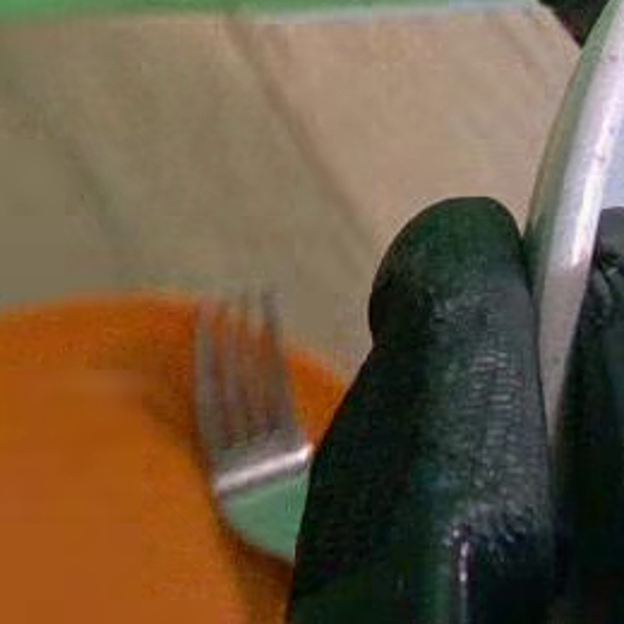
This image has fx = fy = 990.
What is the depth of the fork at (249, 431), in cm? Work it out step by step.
Physical size: about 2.6 cm
Endpoints: (200, 444), (298, 420)
Apparent size = sqrt((298 - 200)^2 + (444 - 420)^2) = 101 px
Distance from the camera = focal length * physical size / apparent size = 990 * 2.6 / 101 = 25.5 cm
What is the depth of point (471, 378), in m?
0.065
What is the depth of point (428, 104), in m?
0.417
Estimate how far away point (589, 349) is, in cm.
7.2
